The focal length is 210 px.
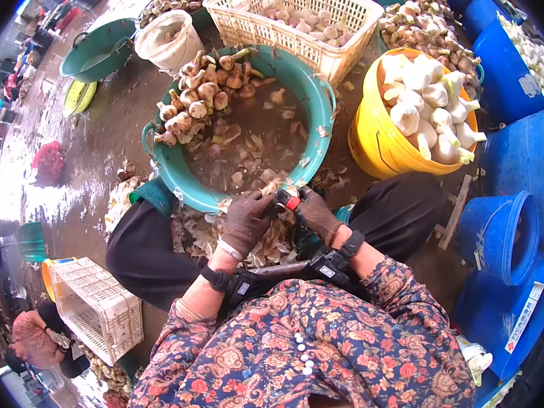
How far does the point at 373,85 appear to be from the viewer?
0.330 meters

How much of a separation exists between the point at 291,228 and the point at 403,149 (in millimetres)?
431

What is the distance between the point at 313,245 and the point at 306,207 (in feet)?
0.902

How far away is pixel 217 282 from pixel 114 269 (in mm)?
249

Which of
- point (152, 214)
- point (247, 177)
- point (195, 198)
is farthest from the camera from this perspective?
point (247, 177)

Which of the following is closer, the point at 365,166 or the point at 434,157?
the point at 434,157

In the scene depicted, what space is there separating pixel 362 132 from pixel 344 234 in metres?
0.310

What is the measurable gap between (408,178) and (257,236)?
1.068 feet

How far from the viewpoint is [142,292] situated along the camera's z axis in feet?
1.164

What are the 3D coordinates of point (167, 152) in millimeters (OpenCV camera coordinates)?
(-339, -168, 610)

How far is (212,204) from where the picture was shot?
1.869ft

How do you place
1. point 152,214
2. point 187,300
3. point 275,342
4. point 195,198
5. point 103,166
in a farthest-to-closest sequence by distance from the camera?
point 103,166, point 195,198, point 152,214, point 187,300, point 275,342

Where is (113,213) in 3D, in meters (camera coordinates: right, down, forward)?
(-0.624, 0.036, 0.651)

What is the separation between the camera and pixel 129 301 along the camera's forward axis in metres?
0.725

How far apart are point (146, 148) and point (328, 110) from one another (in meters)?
0.542

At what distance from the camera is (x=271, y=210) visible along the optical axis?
39.3 cm

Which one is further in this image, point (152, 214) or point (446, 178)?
point (446, 178)

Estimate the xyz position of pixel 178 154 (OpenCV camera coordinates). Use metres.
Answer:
(-0.315, -0.168, 0.645)

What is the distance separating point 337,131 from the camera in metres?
0.671

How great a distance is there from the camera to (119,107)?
31.99 inches

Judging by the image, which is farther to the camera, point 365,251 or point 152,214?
point 152,214

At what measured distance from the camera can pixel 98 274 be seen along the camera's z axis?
795 mm

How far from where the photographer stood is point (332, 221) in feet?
1.118
